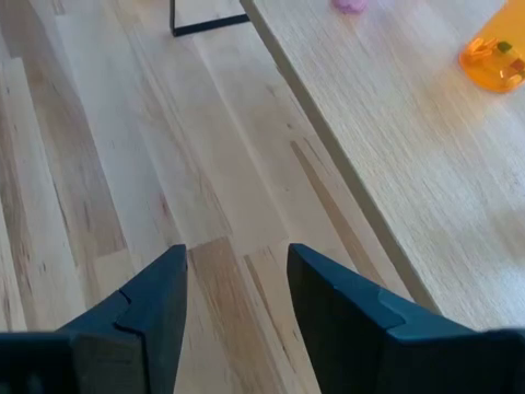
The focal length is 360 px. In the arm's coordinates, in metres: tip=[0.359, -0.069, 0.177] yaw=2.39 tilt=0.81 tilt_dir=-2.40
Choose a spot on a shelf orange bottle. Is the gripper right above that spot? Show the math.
Shelf orange bottle: pixel (506, 53)
Where the gripper would land: (203, 326)
Gap right in the image ≈ 0.162 m
Gap up in the image ≈ 0.133 m
Image right, in the arm's axes = (cos(yaw), sin(yaw)) = (cos(2.39), sin(2.39)) = (-0.731, 0.683)
Image up, in the arm's axes = (-sin(yaw), cos(yaw)) = (-0.683, -0.731)
Move = gap right × image right + gap up × image up = 0.162 × (-0.731, 0.683) + 0.133 × (-0.683, -0.731) = (-0.209, 0.013) m
New position = tip + move = (0.359, -0.069) + (-0.209, 0.013) = (0.150, -0.056) m
Distance to move = √((-0.209)² + 0.013²) = 0.209 m
Lined up (within 0.02 m)? 0.209 ≥ 0.02, so no
